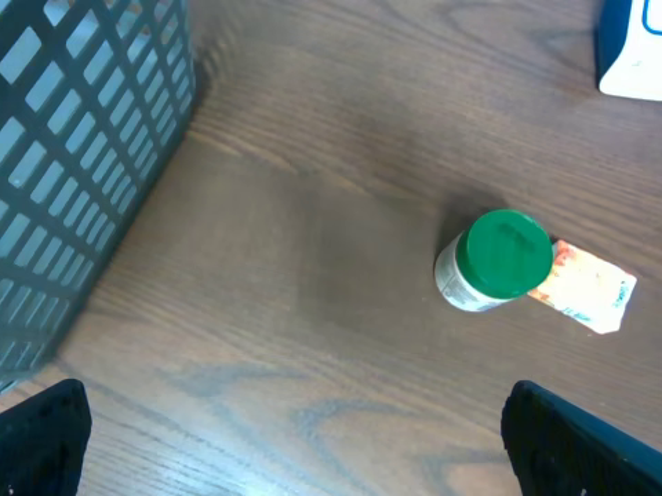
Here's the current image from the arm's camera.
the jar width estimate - 0.061 metres
